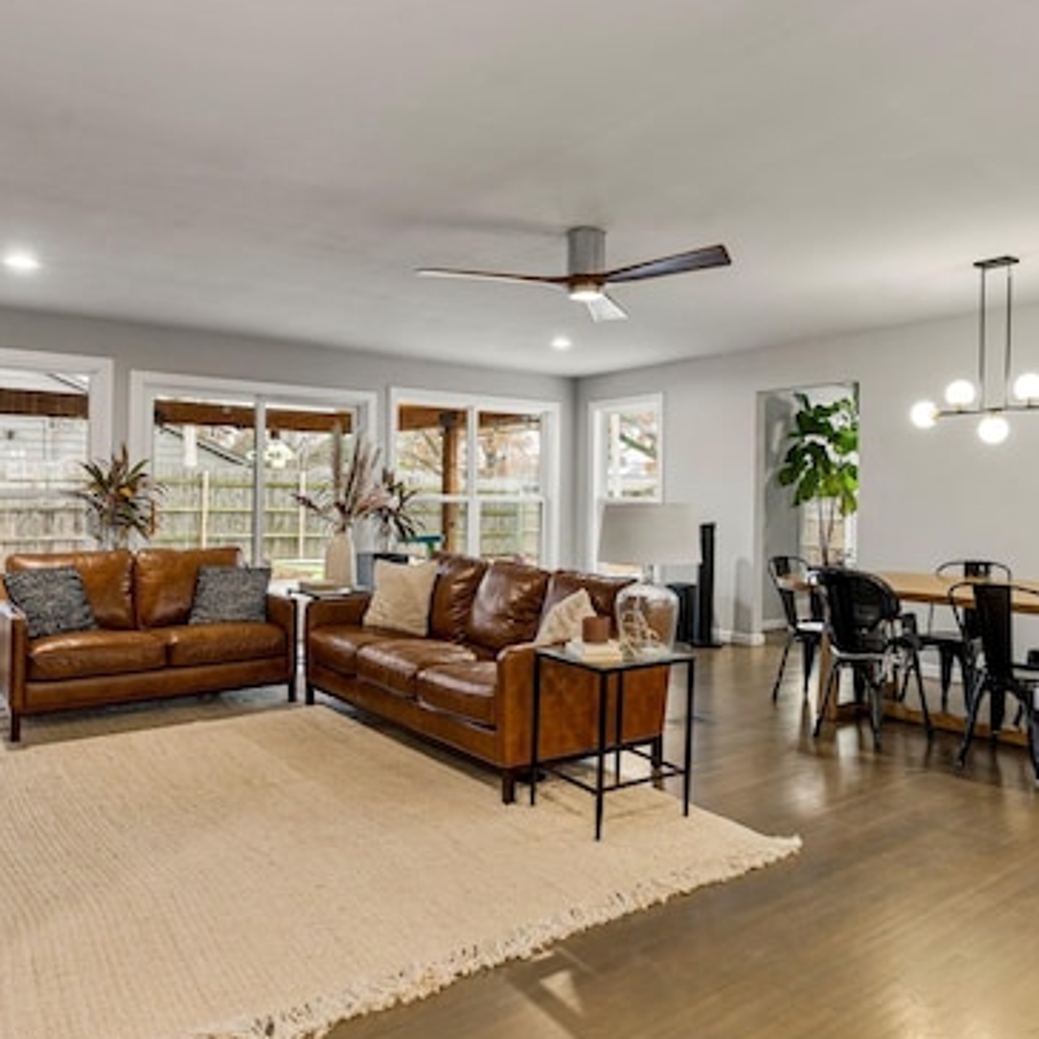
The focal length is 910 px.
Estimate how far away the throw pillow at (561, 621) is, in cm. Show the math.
Opposite edges: (542, 615), (595, 615)
Actual span ~ 22.8 cm
Span in pixels = 595 - 542 = 53 px
Distance from the camera = focal length * actual span / span in pixels = 910 * 22.8 / 53 = 391.5 cm
